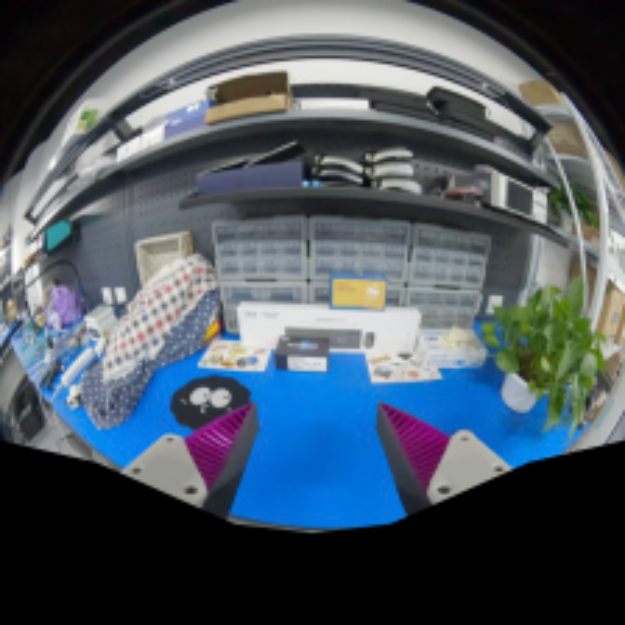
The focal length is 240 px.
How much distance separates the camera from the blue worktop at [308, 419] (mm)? 501 millimetres
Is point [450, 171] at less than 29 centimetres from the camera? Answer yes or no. no
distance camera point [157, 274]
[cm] 72.5 centimetres
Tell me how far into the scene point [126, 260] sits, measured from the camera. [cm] 91.4 centimetres
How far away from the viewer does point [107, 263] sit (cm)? 93.1 centimetres
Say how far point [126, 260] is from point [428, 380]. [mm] 1341 millimetres
